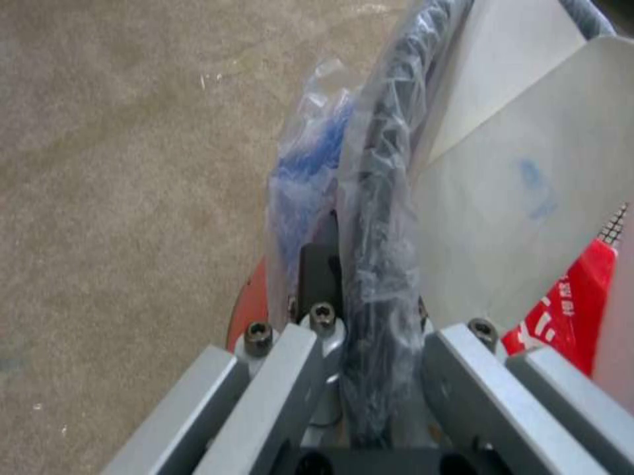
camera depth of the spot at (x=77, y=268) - 17.9 inches
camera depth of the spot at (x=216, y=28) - 30.0 inches
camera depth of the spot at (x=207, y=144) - 24.1 inches
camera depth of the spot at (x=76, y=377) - 15.9 inches
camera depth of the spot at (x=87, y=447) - 15.0 inches
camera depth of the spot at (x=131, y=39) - 26.7 inches
